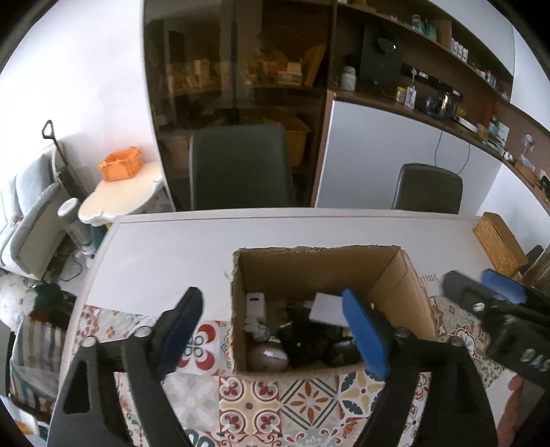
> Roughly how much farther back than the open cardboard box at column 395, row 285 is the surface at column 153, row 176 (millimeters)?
851mm
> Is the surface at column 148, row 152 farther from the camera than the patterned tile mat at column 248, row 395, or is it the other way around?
The surface at column 148, row 152
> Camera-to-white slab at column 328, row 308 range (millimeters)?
302mm
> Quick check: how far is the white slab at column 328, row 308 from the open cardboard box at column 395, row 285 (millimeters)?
109mm
